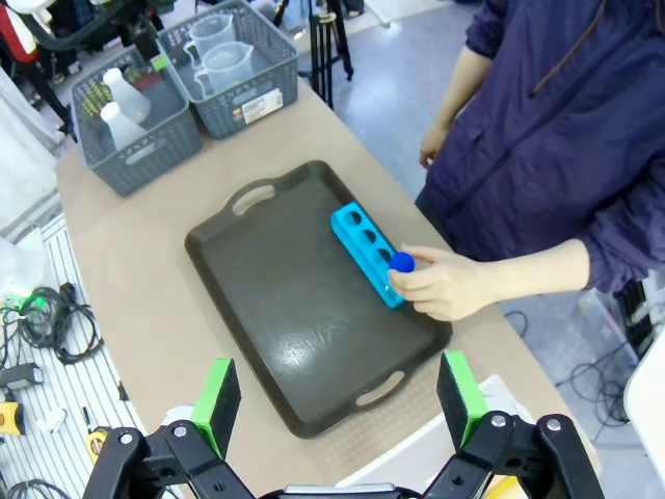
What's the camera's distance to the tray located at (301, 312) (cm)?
58cm
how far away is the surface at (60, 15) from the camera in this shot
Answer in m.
1.08m
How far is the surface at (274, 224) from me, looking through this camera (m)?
0.64m
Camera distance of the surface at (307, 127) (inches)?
28in
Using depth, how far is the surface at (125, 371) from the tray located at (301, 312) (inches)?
13in
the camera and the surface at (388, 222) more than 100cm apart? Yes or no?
no
